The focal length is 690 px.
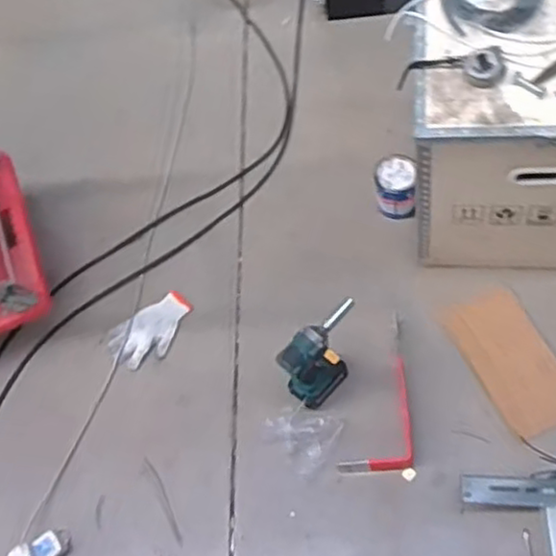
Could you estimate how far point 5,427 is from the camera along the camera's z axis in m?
1.717

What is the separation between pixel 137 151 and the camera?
1.990 m

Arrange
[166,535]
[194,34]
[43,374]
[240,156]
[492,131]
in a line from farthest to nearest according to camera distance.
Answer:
[194,34], [240,156], [43,374], [166,535], [492,131]

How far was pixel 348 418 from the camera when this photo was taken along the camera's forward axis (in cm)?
155.7

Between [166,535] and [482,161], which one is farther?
[166,535]

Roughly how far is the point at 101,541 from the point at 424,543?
0.701m

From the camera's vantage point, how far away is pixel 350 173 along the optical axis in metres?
1.850

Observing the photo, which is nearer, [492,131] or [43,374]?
[492,131]

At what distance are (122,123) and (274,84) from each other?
0.450 meters

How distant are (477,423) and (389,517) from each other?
286 mm

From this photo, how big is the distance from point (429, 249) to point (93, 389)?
862 millimetres

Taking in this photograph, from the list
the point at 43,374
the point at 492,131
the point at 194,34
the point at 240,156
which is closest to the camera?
the point at 492,131

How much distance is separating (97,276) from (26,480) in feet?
1.697

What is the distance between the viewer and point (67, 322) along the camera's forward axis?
1795mm

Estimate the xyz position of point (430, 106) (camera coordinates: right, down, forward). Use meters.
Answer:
(0.274, -0.308, 1.211)

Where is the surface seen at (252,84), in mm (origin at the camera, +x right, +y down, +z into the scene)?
(-73, -569, 2040)

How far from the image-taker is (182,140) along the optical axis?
198.1cm

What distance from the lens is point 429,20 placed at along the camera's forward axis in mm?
1297

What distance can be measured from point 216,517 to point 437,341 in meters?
0.649

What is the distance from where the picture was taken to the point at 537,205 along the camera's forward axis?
4.437ft

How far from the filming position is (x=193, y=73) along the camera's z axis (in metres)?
2.091

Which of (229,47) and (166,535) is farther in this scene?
(229,47)

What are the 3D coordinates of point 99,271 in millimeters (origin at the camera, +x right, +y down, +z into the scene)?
(-456, -17, 1840)
